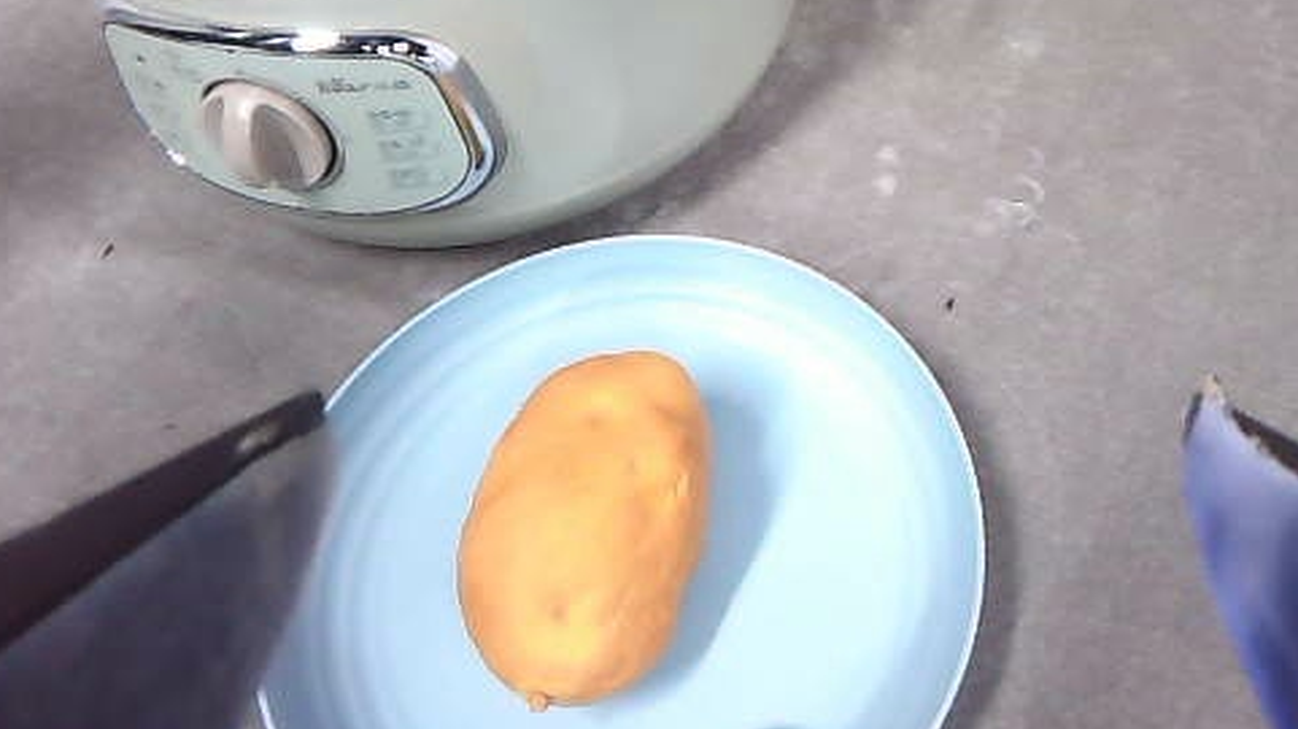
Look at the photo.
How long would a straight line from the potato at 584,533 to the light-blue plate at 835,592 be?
82mm.
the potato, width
60mm.
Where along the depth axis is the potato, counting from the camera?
300mm.
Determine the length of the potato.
93mm.
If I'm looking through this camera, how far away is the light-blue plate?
342mm.
